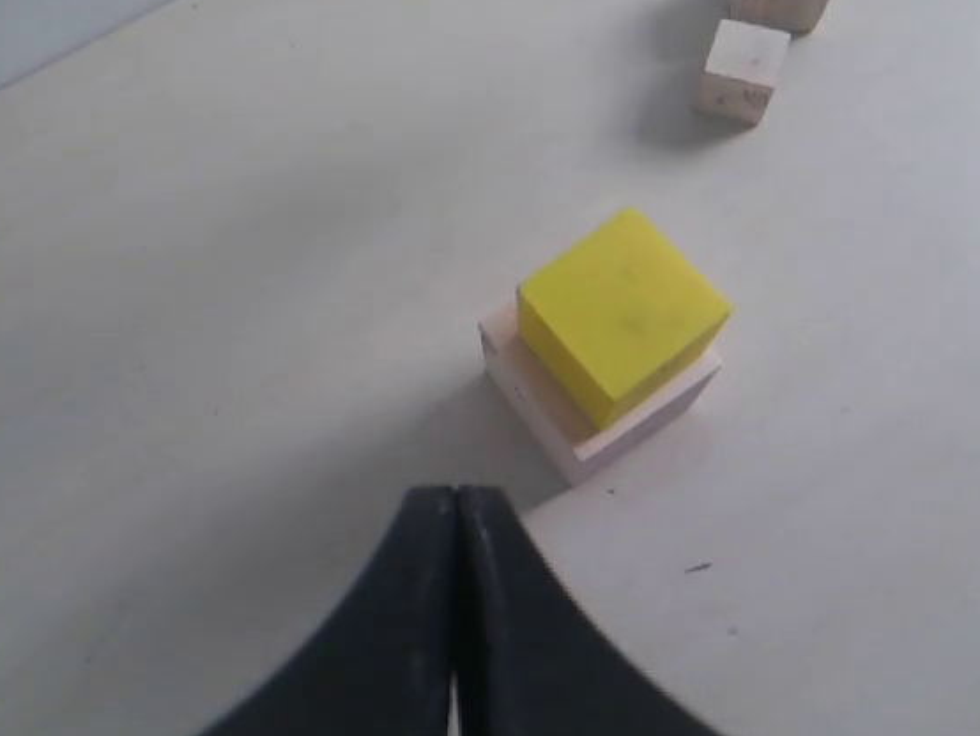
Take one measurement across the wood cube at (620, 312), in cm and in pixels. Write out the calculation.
True size ≈ 7.2 cm
Edges: (549, 369), (686, 260)
Apparent size = √((686 − 549)² + (369 − 260)²) = 175 px
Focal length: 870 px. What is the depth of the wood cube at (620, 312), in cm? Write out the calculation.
Depth = focal length × true size ÷ apparent size = 870 × 7.2 ÷ 175 = 35.8 cm
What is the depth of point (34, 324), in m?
0.51
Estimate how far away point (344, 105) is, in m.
0.55
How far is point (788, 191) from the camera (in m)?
0.50
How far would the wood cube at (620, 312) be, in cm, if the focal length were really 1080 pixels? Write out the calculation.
Depth = focal length × true size ÷ apparent size = 1080 × 7.2 ÷ 175 = 44.4 cm
